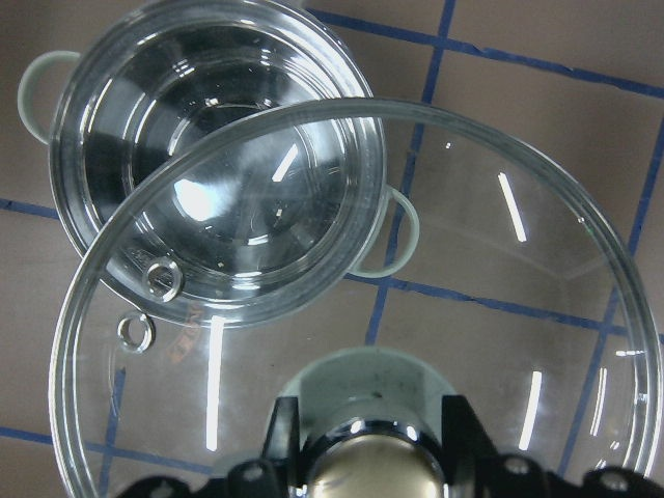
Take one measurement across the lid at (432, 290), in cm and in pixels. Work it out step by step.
Real span ~ 22.7 cm
Endpoints: (65, 302), (640, 284)
Apparent span = sqrt((640 - 65)**2 + (302 - 284)**2) = 575 px
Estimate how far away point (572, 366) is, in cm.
49.8
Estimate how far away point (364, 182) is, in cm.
35.9
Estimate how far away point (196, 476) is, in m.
0.454
